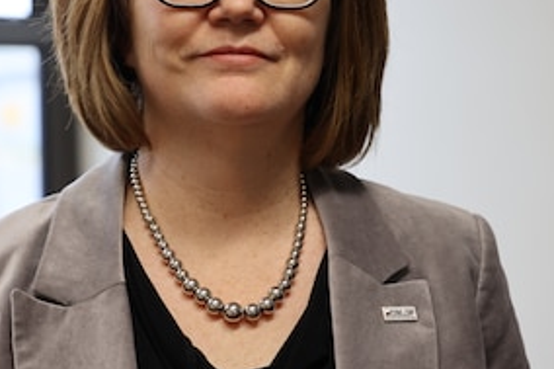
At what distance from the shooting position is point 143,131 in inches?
54.3

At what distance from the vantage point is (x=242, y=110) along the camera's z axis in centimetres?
125

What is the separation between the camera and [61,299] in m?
1.28

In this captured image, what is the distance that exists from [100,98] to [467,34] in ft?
4.92

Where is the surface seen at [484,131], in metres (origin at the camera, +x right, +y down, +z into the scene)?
(0.43, -0.11, 2.72)

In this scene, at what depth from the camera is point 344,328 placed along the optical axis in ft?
4.27

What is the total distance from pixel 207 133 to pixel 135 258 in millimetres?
145

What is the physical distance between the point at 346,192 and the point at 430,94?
1367 millimetres

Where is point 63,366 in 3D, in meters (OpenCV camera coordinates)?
(-0.20, 0.17, 1.25)

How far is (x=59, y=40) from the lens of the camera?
55.5 inches

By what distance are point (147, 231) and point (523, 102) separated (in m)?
1.49

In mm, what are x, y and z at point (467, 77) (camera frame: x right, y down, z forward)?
(394, -223, 2722)

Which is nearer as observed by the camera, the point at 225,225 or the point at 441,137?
the point at 225,225

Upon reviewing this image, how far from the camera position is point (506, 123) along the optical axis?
8.87 ft

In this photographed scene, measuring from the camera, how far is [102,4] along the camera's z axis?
1312 millimetres

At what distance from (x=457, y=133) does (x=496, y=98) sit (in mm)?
110

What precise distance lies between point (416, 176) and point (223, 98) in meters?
1.59

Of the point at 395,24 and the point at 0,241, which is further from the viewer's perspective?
the point at 395,24

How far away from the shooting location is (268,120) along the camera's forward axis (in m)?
1.29

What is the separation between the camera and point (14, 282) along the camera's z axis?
4.18 ft

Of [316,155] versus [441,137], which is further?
[441,137]
